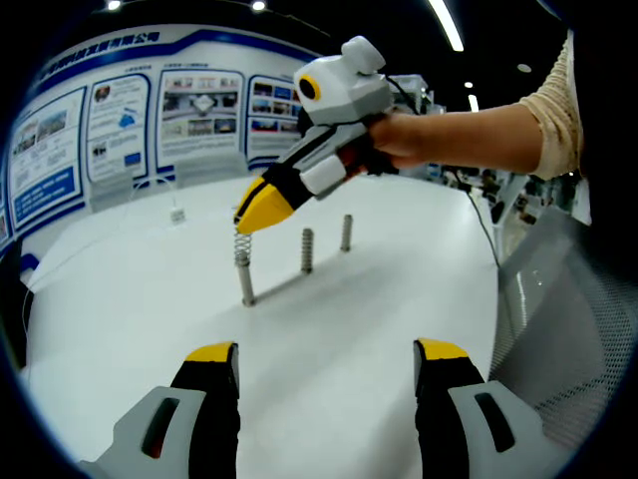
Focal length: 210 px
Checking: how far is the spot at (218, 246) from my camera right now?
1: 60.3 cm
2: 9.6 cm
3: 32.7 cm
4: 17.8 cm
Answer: 3
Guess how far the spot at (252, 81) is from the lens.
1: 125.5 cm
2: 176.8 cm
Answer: 2
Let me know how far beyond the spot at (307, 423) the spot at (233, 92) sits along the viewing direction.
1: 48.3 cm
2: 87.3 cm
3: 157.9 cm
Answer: 3
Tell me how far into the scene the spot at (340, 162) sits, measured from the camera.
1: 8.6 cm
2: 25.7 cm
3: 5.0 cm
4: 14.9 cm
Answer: 4
